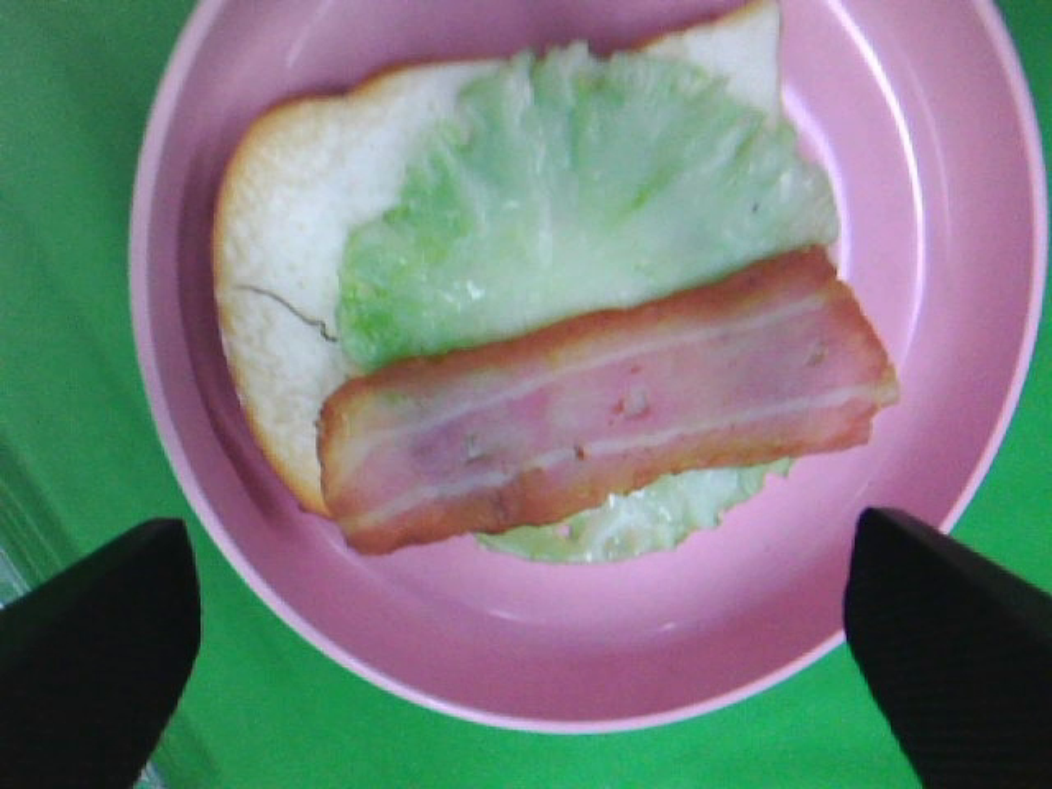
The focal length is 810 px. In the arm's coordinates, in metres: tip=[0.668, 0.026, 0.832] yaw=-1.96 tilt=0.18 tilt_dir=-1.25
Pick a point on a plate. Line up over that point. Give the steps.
Plate: pixel (904, 94)
Where the gripper would land: (475, 425)
Gap right in the picture ≈ 0.107 m
Gap up in the picture ≈ 0.076 m
Picture right, in the arm's axes = (cos(yaw), sin(yaw)) = (cos(-1.96), sin(-1.96)) = (-0.379, -0.925)
Picture up, in the arm's axes = (-sin(yaw), cos(yaw)) = (0.925, -0.379)
Move = gap right · picture right + gap up · picture up = 0.107 · (-0.379, -0.925) + 0.076 · (0.925, -0.379) = (0.030, -0.128) m
Target = tip + move = (0.668, 0.026) + (0.030, -0.128) = (0.698, -0.102) m
Distance to move = √(0.030² + (-0.128)²) = 0.131 m
Lined up already (within 0.02 m)? 0.131 ≥ 0.02, so no
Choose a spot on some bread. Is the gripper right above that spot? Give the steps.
Bread: pixel (316, 168)
Where the gripper would land: (475, 425)
Gap right in the picture ≈ -0.034 m
Gap up in the picture ≈ 0.056 m
Picture right, in the arm's axes = (cos(yaw), sin(yaw)) = (cos(-1.96), sin(-1.96)) = (-0.379, -0.925)
Picture up, in the arm's axes = (-sin(yaw), cos(yaw)) = (0.925, -0.379)
Move = gap right · picture right + gap up · picture up = -0.034 · (-0.379, -0.925) + 0.056 · (0.925, -0.379) = (0.065, 0.010) m
Target = tip + move = (0.668, 0.026) + (0.065, 0.010) = (0.733, 0.036) m
Distance to move = √(0.065² + 0.010²) = 0.066 m
Lined up (within 0.02 m)? 0.066 ≥ 0.02, so no
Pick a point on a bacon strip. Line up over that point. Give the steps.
Bacon strip: pixel (761, 365)
Where the gripper would land: (475, 425)
Gap right in the picture ≈ 0.070 m
Gap up in the picture ≈ 0.012 m
Picture right, in the arm's axes = (cos(yaw), sin(yaw)) = (cos(-1.96), sin(-1.96)) = (-0.379, -0.925)
Picture up, in the arm's axes = (-sin(yaw), cos(yaw)) = (0.925, -0.379)
Move = gap right · picture right + gap up · picture up = 0.070 · (-0.379, -0.925) + 0.012 · (0.925, -0.379) = (-0.015, -0.069) m
Target = tip + move = (0.668, 0.026) + (-0.015, -0.069) = (0.653, -0.043) m
Distance to move = √((-0.015)² + (-0.069)²) = 0.071 m
Lined up already (within 0.02 m)? 0.071 ≥ 0.02, so no
